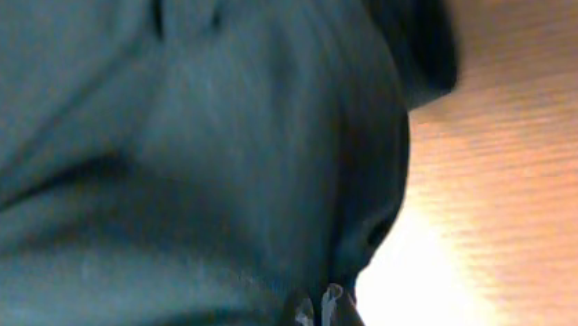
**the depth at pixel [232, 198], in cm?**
22.9 cm from the camera.

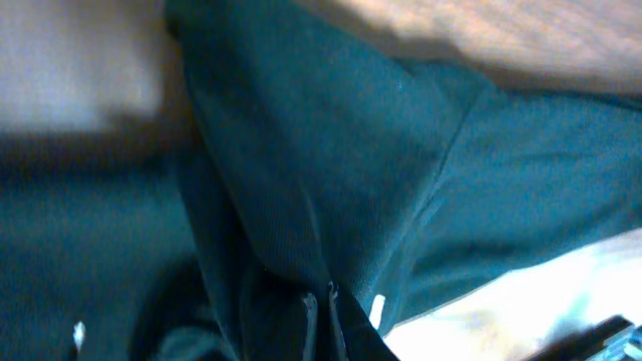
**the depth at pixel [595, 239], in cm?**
37.6 cm from the camera.

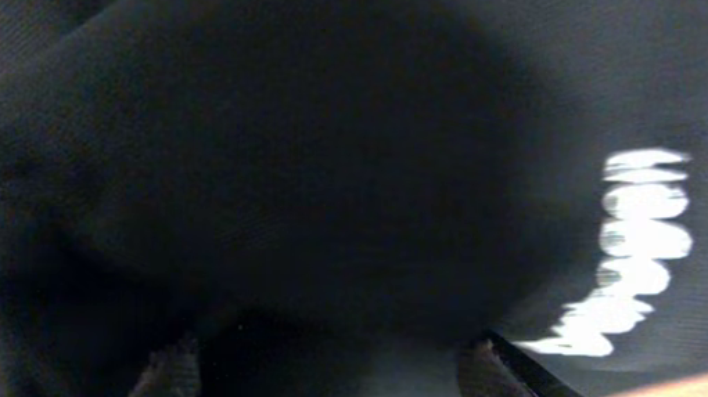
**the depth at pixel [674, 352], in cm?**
10.2 cm from the camera.

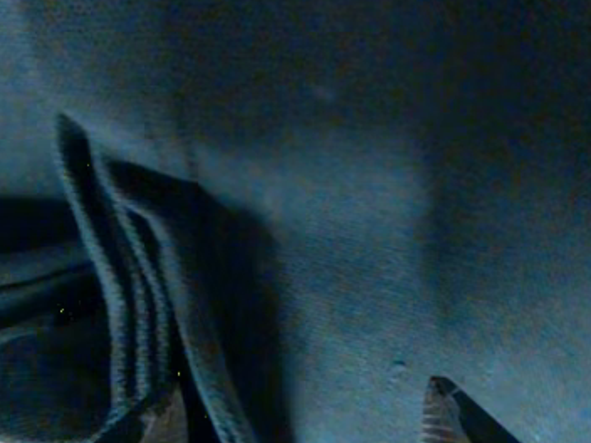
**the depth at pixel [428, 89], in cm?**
11.4 cm from the camera.

